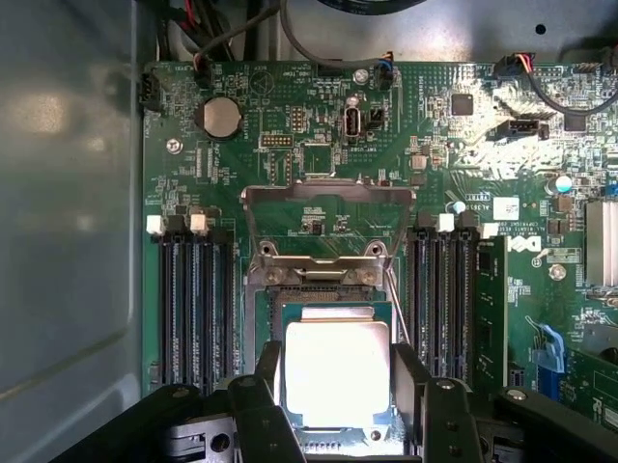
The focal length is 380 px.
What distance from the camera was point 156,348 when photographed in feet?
0.63

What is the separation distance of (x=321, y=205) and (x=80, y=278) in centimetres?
11.1

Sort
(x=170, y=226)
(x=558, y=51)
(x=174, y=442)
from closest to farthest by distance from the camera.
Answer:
(x=174, y=442) < (x=170, y=226) < (x=558, y=51)

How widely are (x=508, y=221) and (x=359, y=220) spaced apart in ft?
0.25

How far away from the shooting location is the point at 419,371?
0.380 ft

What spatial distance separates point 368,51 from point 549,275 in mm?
153

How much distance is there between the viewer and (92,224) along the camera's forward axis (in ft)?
0.51

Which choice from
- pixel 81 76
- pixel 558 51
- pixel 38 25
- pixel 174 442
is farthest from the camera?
pixel 558 51

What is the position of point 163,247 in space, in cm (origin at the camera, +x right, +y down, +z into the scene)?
(-7.2, 0.6, 18.9)

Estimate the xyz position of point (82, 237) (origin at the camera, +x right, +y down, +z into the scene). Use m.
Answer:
(-0.089, 0.001, 0.148)

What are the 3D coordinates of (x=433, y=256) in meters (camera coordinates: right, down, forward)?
(0.062, 0.010, 0.189)

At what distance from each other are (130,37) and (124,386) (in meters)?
0.17

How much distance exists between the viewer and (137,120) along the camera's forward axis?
0.19m

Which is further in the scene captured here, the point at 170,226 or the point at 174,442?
the point at 170,226

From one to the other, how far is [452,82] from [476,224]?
76 mm

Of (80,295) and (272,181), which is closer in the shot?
(80,295)

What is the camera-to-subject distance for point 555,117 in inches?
7.64

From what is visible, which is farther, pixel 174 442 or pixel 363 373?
pixel 363 373

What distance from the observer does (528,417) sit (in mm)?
89

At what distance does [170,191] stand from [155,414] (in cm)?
12.9

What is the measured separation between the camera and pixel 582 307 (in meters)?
0.19

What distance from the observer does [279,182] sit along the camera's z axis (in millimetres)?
194

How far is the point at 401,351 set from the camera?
0.434ft
